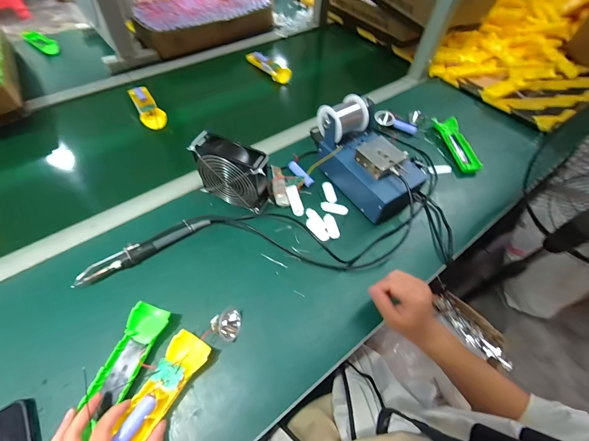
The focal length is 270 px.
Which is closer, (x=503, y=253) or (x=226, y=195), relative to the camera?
(x=226, y=195)

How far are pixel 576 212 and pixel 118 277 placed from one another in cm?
74.2

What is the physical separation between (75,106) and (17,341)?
567 mm

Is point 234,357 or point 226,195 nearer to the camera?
point 234,357

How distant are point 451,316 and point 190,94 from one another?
1035 mm

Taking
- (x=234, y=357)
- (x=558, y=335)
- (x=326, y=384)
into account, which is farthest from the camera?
(x=558, y=335)

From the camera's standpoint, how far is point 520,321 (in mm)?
1044

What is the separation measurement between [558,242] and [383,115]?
454 millimetres

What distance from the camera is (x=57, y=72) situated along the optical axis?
2.716 feet

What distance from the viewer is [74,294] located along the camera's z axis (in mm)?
416

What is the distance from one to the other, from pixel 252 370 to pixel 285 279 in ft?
0.482

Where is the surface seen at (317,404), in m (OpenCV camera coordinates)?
(0.036, 0.282, 0.415)

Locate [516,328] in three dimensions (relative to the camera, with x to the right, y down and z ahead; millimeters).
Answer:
(873, 426, 1063)

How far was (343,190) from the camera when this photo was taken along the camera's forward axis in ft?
1.745

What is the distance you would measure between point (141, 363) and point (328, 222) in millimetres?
349

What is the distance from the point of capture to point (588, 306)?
0.901 m

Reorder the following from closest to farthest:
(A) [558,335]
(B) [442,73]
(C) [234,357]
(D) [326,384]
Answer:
(C) [234,357] < (D) [326,384] < (B) [442,73] < (A) [558,335]

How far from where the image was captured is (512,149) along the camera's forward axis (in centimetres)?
64.7

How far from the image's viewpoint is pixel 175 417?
33.6cm

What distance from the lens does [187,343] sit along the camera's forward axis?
0.366 m

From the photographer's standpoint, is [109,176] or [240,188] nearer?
[240,188]

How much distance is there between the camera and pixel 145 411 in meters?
0.315

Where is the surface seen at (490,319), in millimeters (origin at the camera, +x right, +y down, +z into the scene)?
(826, 415, 1139)
